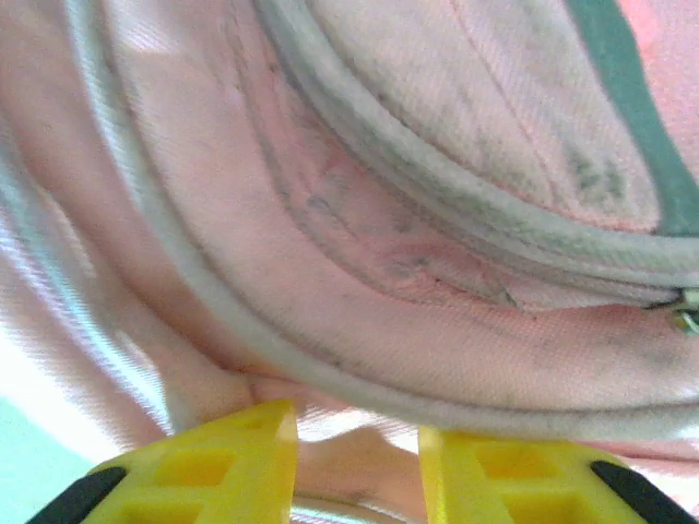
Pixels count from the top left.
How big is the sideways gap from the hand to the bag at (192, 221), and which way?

I'd say 30 millimetres left.

